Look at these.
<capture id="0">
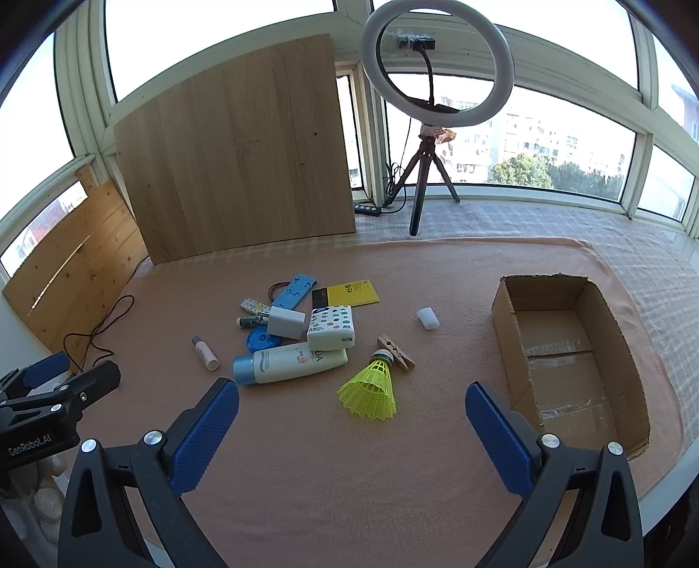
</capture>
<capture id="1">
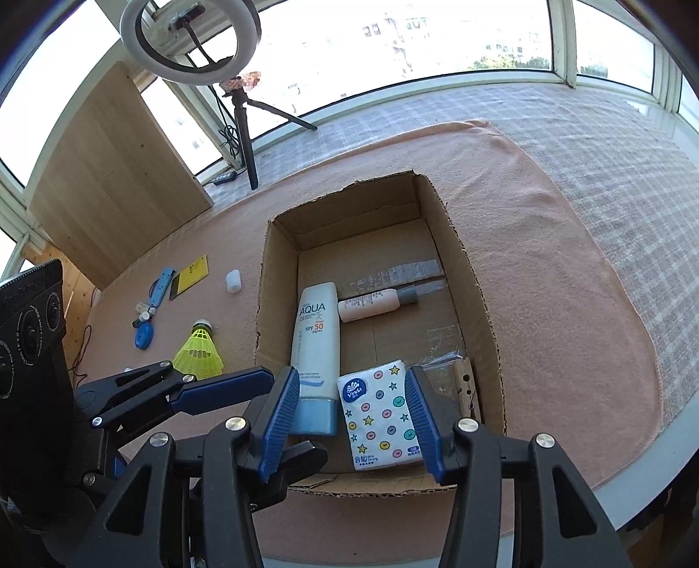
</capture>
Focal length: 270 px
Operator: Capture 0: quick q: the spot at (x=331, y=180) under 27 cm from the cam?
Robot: No.
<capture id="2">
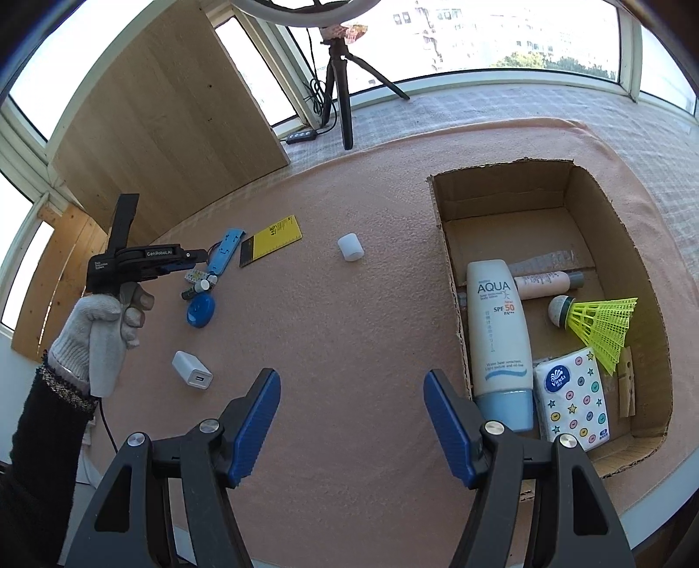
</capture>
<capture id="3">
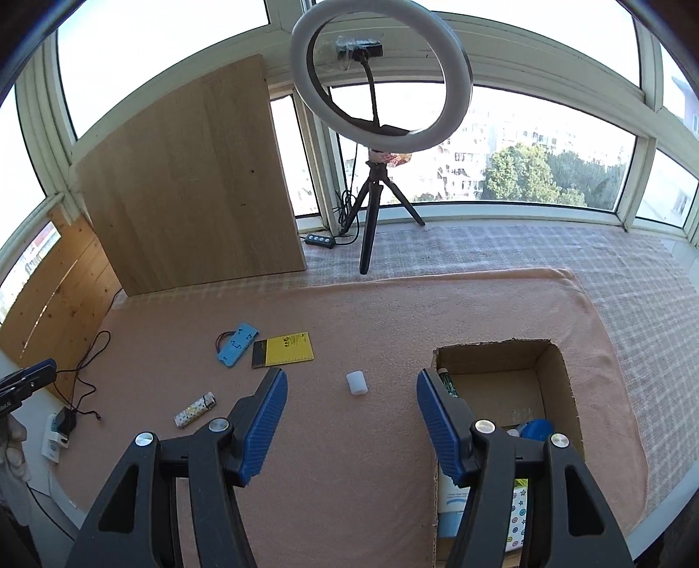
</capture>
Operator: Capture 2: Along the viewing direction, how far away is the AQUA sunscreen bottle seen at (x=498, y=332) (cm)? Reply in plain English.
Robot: Its depth is about 17.3 cm.
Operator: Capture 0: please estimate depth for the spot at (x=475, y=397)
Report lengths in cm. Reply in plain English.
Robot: Maybe 9.5 cm.
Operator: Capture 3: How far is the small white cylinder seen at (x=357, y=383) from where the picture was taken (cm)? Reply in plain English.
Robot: The small white cylinder seen at (x=357, y=383) sits about 33.4 cm away.
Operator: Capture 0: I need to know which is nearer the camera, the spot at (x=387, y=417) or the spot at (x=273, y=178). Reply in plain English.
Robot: That would be the spot at (x=387, y=417).
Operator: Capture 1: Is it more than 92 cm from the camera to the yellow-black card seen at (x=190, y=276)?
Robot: No.
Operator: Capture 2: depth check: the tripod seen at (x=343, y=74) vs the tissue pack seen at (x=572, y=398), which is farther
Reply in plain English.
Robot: That would be the tripod.
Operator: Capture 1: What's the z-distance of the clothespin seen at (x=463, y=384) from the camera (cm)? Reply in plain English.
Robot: Its depth is about 18.2 cm.
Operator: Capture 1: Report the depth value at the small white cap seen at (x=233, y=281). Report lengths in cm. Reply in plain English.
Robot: Roughly 33.0 cm from the viewpoint.
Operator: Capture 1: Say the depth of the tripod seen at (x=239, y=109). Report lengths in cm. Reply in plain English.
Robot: Looks like 35.5 cm.
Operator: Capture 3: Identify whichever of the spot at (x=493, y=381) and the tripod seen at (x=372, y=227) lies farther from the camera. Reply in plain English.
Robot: My answer is the tripod seen at (x=372, y=227).
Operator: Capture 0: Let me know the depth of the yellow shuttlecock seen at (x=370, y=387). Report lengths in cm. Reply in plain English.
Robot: Approximately 25.6 cm.
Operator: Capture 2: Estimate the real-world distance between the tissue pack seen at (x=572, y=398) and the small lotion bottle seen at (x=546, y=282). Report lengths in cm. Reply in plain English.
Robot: Looks like 9.8 cm.
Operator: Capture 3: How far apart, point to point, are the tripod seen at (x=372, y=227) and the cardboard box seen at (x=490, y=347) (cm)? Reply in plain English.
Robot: Around 27.4 cm, point to point.
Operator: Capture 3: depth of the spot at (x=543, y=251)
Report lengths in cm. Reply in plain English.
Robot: It's 46.1 cm away.
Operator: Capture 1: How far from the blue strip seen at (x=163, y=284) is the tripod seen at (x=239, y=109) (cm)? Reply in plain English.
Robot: About 34.3 cm.
